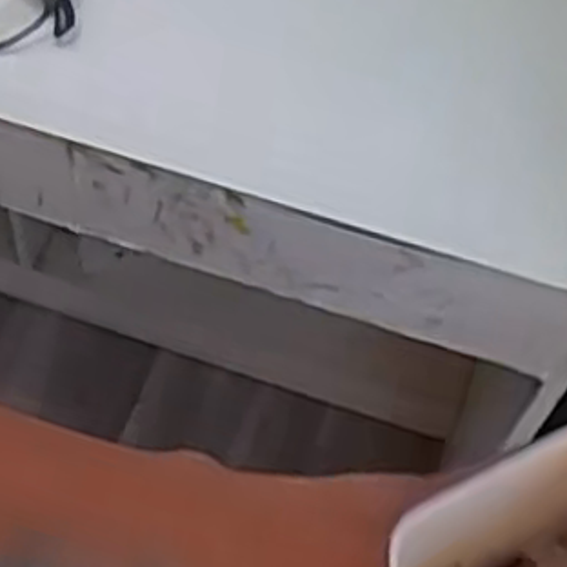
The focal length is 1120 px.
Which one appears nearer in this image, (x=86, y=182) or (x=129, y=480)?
(x=129, y=480)

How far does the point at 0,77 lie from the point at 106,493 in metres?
0.781

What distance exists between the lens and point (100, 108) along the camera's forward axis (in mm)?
1121

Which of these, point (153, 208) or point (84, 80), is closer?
point (153, 208)

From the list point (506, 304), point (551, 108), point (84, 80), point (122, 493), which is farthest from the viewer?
point (84, 80)

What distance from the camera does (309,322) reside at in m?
1.453

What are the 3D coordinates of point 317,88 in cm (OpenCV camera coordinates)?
(3.0, -18.0, 108.3)

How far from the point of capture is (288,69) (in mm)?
1086

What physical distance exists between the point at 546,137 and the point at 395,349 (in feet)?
1.604

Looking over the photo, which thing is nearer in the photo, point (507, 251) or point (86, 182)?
point (86, 182)

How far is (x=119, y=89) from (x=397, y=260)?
39.3 cm

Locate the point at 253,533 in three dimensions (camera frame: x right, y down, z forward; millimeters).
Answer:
(-10, 84, 372)

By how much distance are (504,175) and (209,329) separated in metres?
0.595

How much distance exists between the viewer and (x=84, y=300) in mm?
1572

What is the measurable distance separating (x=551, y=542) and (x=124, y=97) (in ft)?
2.757

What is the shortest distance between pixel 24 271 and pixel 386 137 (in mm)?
685

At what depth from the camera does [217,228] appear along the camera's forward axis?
2.919 ft

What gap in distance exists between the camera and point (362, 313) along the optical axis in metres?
0.932

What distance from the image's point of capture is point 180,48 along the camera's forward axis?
1.102 meters

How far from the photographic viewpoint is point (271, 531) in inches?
14.50

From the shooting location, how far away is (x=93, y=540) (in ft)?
1.289

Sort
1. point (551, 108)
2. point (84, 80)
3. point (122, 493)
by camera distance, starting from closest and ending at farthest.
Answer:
point (122, 493)
point (551, 108)
point (84, 80)

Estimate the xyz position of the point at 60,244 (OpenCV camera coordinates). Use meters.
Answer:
(-0.301, -0.052, 1.513)
